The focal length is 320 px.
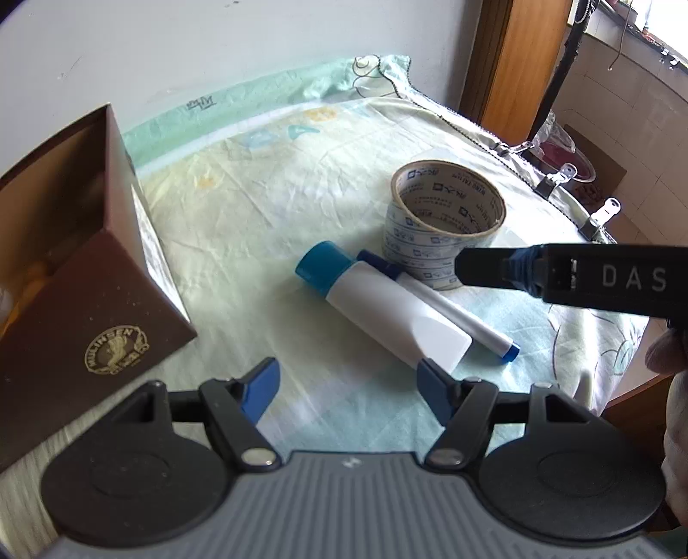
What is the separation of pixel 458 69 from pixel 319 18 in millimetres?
337

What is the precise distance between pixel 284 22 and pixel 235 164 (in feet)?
0.66

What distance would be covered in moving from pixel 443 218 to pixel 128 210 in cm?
24.6

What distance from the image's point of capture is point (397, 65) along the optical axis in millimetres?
412

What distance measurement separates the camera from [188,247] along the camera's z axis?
240 mm

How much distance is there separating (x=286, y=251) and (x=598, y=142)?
1886 millimetres

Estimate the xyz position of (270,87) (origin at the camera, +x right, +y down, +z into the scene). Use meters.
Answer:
(-0.101, -0.240, 0.323)

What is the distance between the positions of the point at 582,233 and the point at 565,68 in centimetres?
65.8

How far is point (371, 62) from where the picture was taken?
1.245 feet

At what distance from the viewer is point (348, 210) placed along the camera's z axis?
27.1cm

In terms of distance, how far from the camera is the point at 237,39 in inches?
10.62

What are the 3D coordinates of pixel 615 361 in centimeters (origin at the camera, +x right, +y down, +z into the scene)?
(21.5, 6.2, 19.4)

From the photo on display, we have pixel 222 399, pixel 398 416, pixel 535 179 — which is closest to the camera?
pixel 222 399

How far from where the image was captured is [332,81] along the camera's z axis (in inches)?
14.59

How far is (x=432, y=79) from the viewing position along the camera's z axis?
49.3 centimetres

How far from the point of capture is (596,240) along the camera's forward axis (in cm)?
27.4

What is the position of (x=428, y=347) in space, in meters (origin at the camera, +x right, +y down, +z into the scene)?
(0.045, 0.037, 0.189)

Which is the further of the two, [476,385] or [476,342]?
[476,342]

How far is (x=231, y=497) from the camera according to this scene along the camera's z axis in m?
0.05

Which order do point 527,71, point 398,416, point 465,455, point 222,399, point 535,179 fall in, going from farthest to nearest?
point 527,71
point 535,179
point 398,416
point 222,399
point 465,455

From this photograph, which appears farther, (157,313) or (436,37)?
(436,37)

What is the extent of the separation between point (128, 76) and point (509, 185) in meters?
0.44

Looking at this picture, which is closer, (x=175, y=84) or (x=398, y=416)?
(x=398, y=416)
